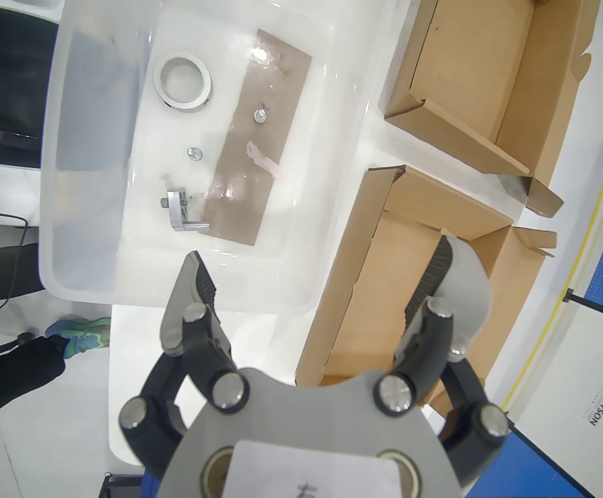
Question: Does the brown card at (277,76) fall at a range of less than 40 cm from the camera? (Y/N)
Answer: Y.

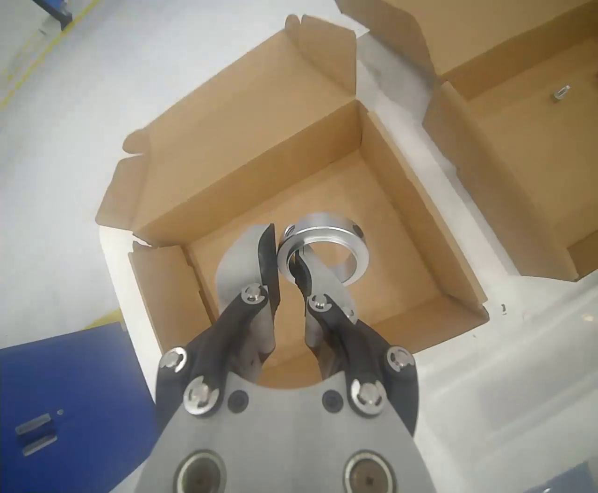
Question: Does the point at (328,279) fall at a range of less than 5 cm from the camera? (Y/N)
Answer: N.

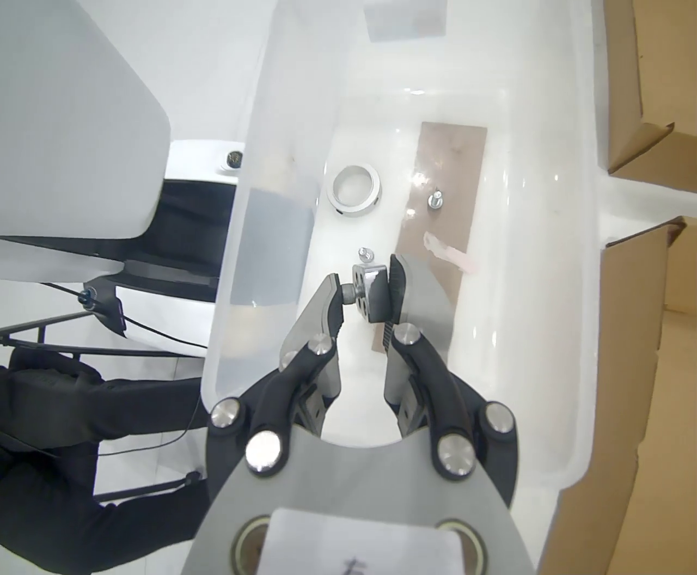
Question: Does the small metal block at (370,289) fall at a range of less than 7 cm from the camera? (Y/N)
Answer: N.

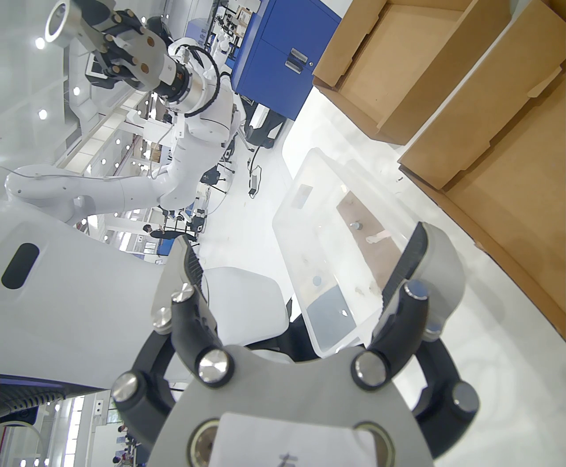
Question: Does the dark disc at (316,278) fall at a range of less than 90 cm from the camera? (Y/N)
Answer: Y.

